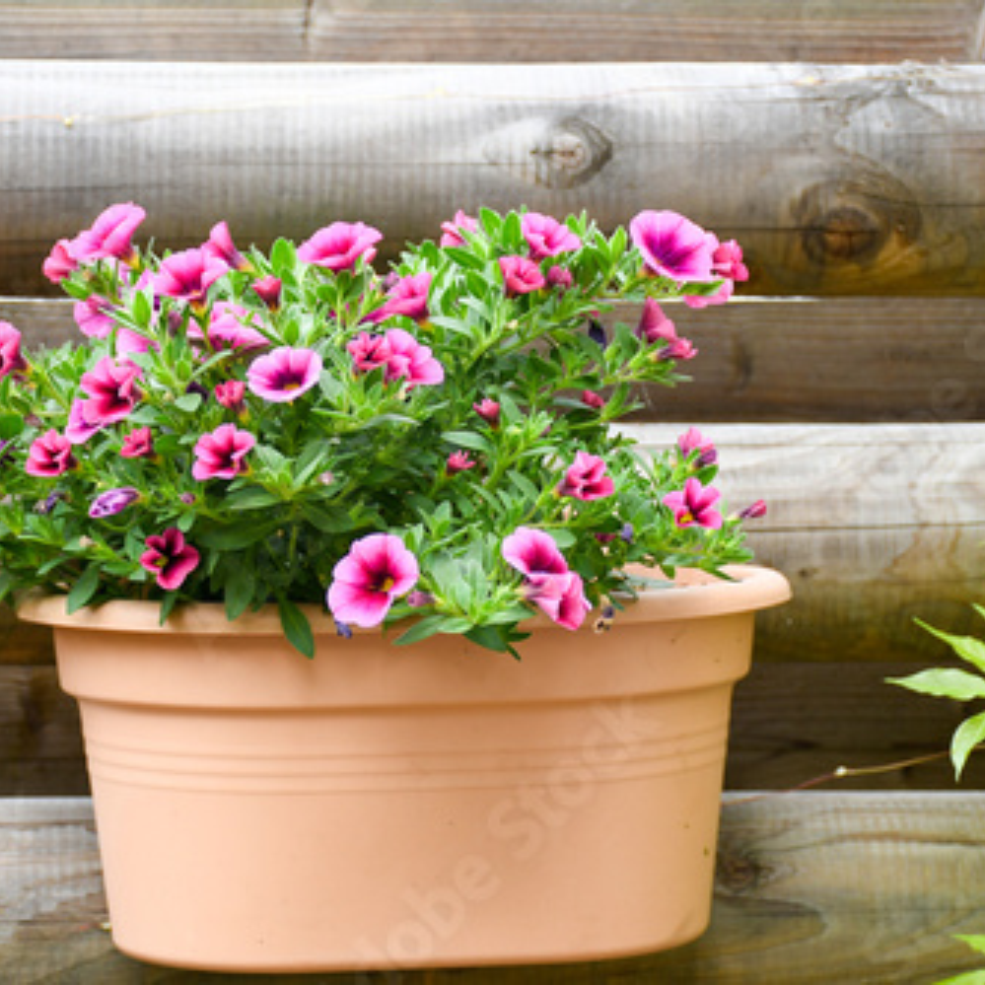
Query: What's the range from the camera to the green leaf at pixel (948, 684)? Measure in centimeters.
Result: It's about 94.6 cm away.
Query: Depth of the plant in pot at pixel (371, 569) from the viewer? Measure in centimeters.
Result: It's 77.7 cm away.
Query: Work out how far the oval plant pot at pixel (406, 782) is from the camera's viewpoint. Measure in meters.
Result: I'd estimate 0.847 m.
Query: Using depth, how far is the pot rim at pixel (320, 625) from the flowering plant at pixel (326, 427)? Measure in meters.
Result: Roughly 0.077 m.
